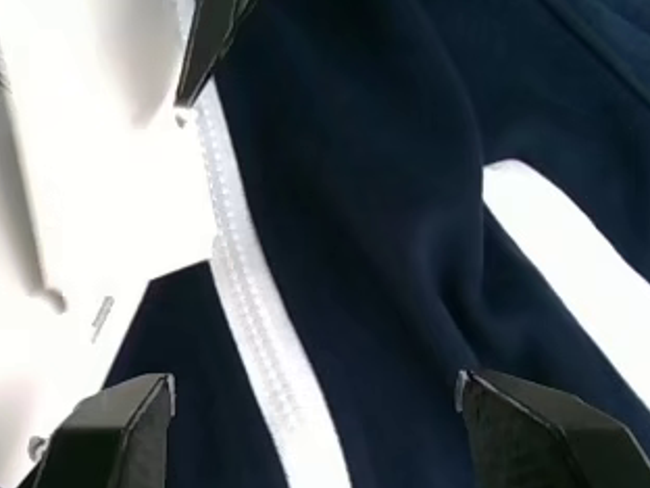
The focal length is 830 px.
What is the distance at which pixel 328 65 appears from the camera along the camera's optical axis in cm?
22.4

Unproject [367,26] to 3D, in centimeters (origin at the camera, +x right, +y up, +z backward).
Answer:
(1.1, 5.9, -23.3)

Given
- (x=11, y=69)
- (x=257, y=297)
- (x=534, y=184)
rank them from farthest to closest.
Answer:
(x=534, y=184)
(x=257, y=297)
(x=11, y=69)

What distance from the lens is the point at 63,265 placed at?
0.463ft

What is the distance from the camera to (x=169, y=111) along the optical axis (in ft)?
0.563

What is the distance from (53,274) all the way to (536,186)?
14.5 cm

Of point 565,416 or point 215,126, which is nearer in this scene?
point 565,416

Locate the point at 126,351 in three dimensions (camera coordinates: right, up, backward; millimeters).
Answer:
(-41, -22, -164)

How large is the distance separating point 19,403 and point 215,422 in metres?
0.046

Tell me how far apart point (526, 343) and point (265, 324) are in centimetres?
7.1

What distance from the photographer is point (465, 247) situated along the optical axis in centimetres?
21.0

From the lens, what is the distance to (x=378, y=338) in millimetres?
196

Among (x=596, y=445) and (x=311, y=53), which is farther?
(x=311, y=53)

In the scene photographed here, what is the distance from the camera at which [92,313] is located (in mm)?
149

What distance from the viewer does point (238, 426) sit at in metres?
0.168

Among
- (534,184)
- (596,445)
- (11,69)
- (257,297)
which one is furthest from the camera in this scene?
(534,184)

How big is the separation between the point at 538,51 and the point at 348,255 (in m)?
0.113

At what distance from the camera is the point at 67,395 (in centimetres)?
14.0

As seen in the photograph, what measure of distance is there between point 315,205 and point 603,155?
0.110 meters

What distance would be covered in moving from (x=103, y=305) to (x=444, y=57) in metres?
0.126

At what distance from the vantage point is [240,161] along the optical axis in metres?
0.196

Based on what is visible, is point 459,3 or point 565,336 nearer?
point 565,336

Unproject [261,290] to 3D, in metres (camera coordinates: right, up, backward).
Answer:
(-0.014, -0.011, -0.183)
